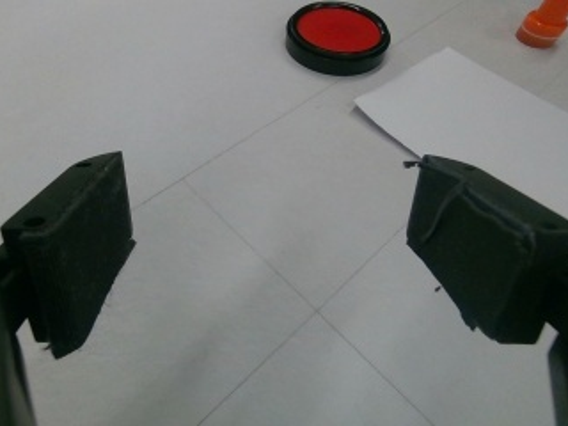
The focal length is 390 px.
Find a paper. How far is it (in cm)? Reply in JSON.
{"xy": [460, 116], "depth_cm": 22.9}
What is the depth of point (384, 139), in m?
0.216
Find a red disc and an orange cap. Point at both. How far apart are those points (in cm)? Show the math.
Red disc: pixel (334, 29), depth ≈ 25.7 cm
Orange cap: pixel (544, 25), depth ≈ 26.5 cm
Gap in the image plane ≈ 14.7 cm
Depth gap = 26.5 − 25.7 = 0.8 cm
Straight-line distance = √(gap in the image plane² + depth gap²) = √(14.7² + 0.8²) = 14.7 cm
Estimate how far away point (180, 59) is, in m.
0.253
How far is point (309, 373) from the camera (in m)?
0.144
